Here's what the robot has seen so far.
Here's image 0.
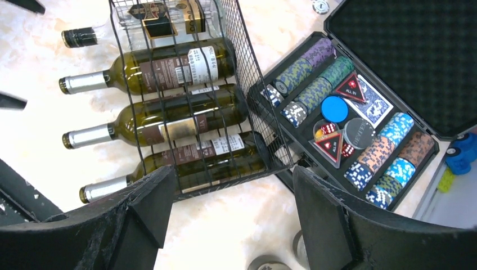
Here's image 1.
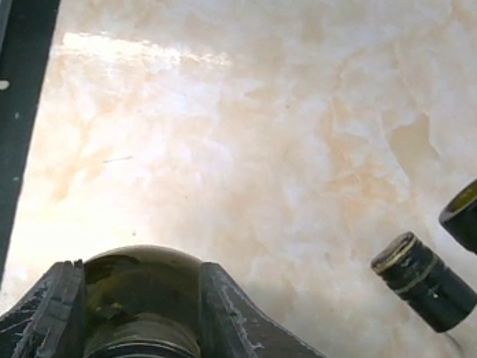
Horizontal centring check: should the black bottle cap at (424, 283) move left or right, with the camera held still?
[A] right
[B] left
B
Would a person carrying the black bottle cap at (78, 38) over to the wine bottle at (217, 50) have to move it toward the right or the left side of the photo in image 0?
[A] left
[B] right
B
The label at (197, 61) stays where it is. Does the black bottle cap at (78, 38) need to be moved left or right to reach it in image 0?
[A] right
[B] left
A
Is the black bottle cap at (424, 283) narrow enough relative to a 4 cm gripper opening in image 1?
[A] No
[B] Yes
B
